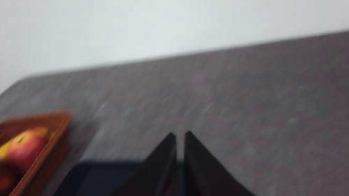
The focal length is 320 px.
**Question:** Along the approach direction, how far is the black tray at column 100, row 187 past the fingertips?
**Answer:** 29.8 centimeters more.

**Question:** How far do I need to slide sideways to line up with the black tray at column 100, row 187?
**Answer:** Close to 12.5 centimeters to the left.

